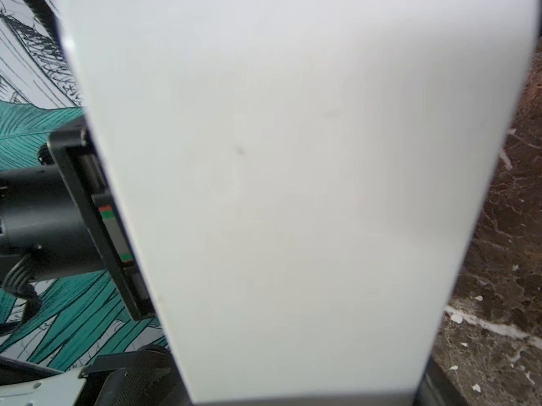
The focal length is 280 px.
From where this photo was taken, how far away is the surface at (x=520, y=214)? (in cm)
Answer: 18.6cm
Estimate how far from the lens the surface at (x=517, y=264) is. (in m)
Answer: 0.172m
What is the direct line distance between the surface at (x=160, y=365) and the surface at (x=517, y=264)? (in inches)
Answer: 8.7in
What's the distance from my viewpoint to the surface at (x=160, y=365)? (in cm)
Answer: 9.4cm
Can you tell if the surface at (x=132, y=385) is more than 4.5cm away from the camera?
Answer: yes
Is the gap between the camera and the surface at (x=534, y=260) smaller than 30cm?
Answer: yes
